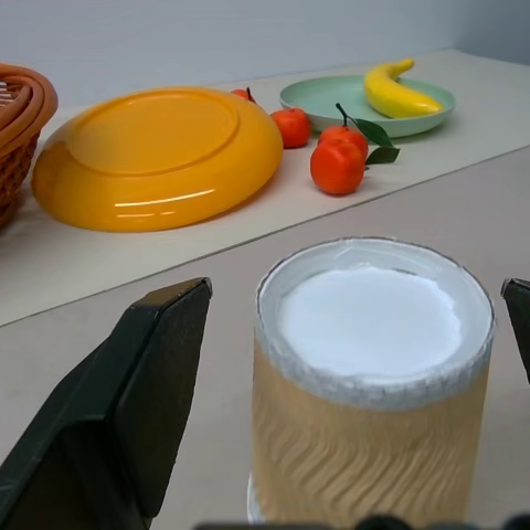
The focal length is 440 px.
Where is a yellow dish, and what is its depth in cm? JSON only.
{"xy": [166, 159], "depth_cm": 30.4}
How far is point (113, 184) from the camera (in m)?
0.289
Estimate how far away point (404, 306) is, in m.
0.097
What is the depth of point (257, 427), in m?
0.106
